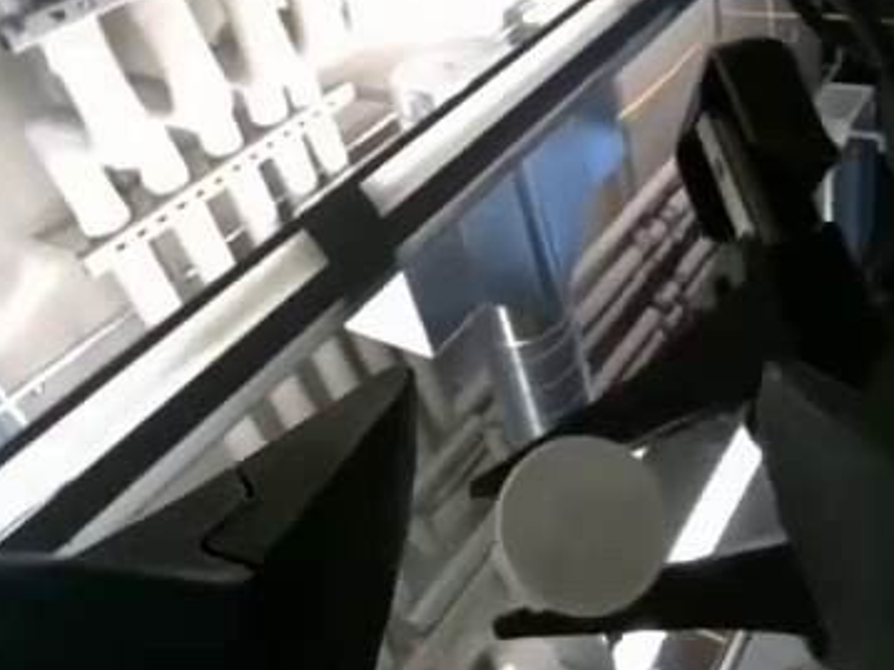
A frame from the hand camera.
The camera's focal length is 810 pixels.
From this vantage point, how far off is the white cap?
Roughly 12.2 cm
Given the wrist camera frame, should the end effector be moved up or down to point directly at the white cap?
Down
